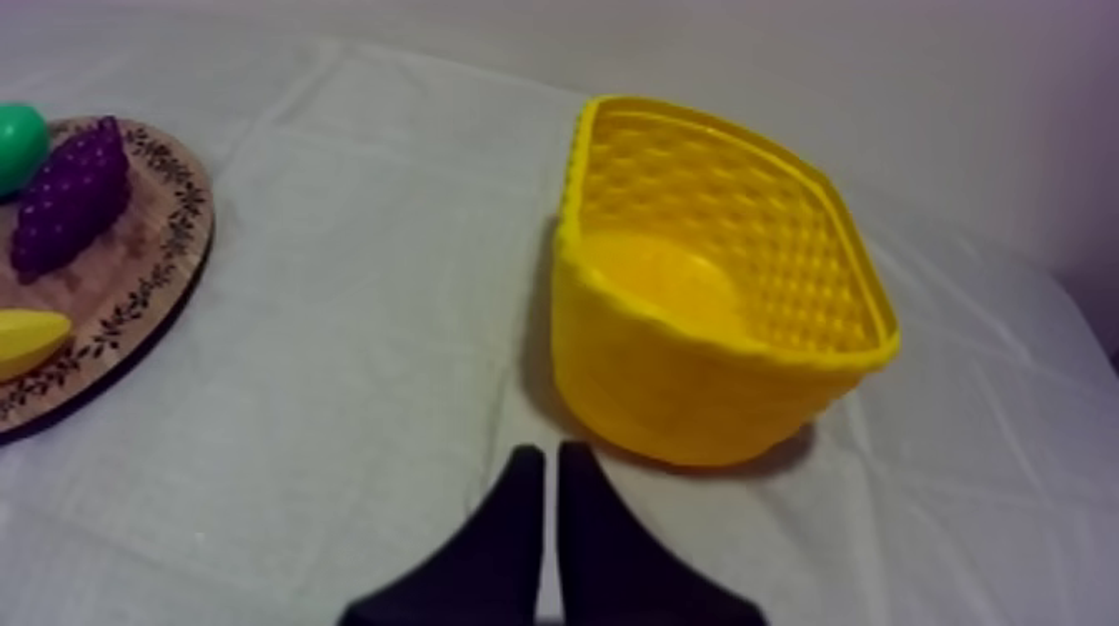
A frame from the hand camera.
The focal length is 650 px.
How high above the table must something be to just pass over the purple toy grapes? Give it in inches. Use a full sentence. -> The top of the purple toy grapes is 2.0 inches above the table.
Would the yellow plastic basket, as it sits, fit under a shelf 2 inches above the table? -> nope
